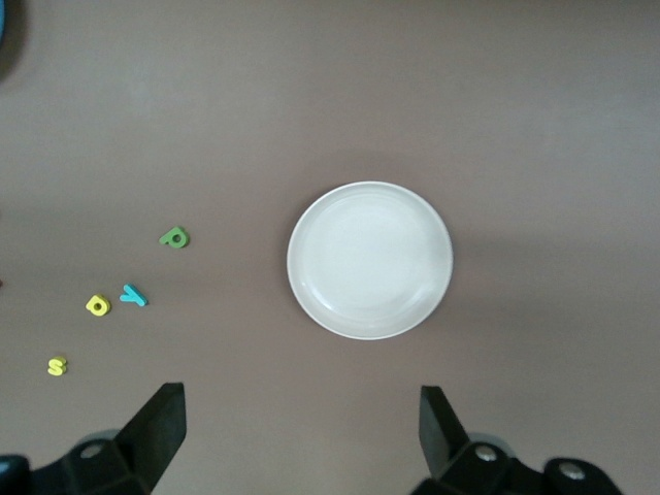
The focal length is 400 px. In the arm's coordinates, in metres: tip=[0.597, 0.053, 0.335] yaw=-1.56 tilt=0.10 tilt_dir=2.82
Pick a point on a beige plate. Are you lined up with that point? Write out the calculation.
Beige plate: at (369, 259)
Spot straight below the gripper: (330, 239)
Gap right in the picture: about 0.050 m
Gap up in the picture: about -0.027 m
Picture right, in the arm's axes = (cos(yaw), sin(yaw)) = (cos(-1.56), sin(-1.56)) = (0.011, -1.000)
Picture up, in the arm's axes = (-sin(yaw), cos(yaw)) = (1.000, 0.011)
Move = gap right * picture right + gap up * picture up = 0.050 * (0.011, -1.000) + (-0.027) * (1.000, 0.011) = (-0.026, -0.050) m
Goal = tip + move = (0.597, 0.053) + (-0.026, -0.050) = (0.571, 0.003) m
Distance to move = sqrt((-0.026)^2 + (-0.050)^2) = 0.056 m
Lined up (within 0.02 m)? 0.056 >= 0.02, so no
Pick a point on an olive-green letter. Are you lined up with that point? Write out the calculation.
Olive-green letter: at (174, 237)
Spot straight below the gripper: (330, 239)
Gap right in the picture: about -0.198 m
Gap up in the picture: about 0.003 m
Picture right, in the arm's axes = (cos(yaw), sin(yaw)) = (cos(-1.56), sin(-1.56)) = (0.011, -1.000)
Picture up, in the arm's axes = (-sin(yaw), cos(yaw)) = (1.000, 0.011)
Move = gap right * picture right + gap up * picture up = -0.198 * (0.011, -1.000) + 0.003 * (1.000, 0.011) = (0.001, 0.198) m
Goal = tip + move = (0.597, 0.053) + (0.001, 0.198) = (0.598, 0.251) m
Distance to move = sqrt(0.001^2 + 0.198^2) = 0.198 m
Lined up (within 0.02 m)? 0.198 >= 0.02, so no
